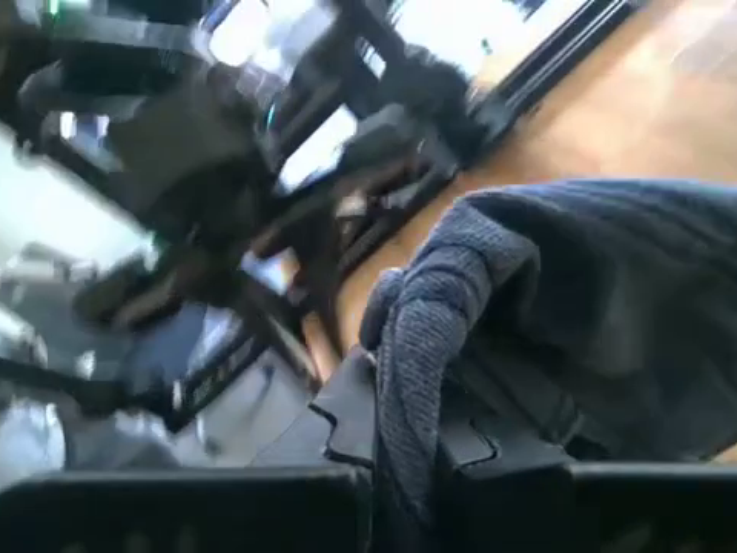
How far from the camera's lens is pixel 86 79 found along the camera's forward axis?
217 mm

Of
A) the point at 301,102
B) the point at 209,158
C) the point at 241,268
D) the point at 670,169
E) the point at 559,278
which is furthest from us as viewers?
the point at 301,102

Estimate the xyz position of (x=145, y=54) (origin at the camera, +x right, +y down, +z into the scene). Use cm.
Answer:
(-10.5, -10.5, 22.8)

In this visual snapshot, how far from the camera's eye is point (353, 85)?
3.325ft

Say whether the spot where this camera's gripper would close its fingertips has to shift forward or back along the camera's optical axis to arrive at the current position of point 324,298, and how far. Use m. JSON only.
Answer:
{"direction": "forward", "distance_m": 0.145}

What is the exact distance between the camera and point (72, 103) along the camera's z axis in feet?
0.716

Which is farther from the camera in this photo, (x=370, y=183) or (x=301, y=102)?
(x=301, y=102)

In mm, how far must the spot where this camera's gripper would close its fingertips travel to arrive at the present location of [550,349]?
56

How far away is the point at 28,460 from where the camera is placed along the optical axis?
2.615 ft

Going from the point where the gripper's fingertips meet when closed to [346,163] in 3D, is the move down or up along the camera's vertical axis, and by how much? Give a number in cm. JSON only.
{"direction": "up", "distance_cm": 7.3}

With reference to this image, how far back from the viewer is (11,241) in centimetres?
253.4

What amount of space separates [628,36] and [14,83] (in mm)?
697

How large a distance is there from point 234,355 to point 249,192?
0.612 meters

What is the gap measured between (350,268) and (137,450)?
69.1 centimetres

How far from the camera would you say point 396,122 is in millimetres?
241

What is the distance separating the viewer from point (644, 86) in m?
0.591

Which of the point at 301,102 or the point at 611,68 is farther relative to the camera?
the point at 301,102

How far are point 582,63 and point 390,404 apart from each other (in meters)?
0.733

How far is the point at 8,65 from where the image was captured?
0.687ft

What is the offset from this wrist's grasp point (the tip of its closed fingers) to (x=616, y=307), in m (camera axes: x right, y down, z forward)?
(0.062, -0.011, 0.027)

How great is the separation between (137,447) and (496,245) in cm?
116.1

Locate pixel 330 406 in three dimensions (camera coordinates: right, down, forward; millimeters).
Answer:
(-6, 19, 73)

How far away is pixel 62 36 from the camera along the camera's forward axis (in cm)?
20.3

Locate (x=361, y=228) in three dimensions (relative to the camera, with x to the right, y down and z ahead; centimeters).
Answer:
(-1.2, -7.4, 76.3)

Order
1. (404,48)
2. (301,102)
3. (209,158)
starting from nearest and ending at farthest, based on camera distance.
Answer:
(209,158), (404,48), (301,102)

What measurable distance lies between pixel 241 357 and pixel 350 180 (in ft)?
2.018
